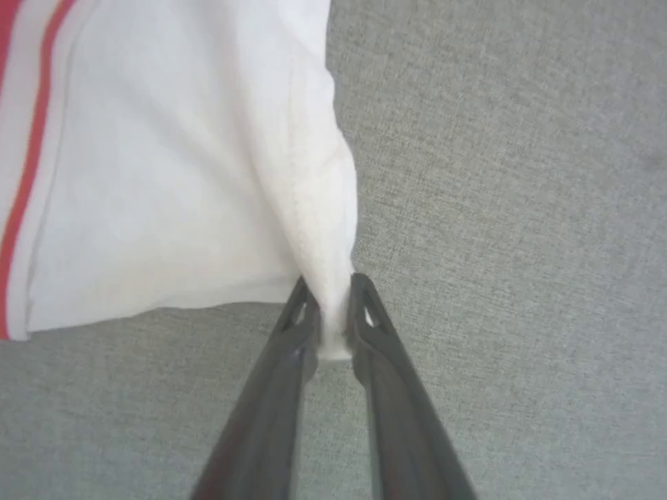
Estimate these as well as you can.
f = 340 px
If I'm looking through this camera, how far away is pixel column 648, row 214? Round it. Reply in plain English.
Close to 0.14 m.

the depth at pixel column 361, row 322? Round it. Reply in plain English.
Roughly 0.08 m.

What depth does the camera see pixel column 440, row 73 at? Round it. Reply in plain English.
Roughly 0.11 m.

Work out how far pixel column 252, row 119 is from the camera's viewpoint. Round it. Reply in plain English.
Roughly 0.09 m.

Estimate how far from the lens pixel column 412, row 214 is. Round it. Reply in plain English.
Looks like 0.12 m.

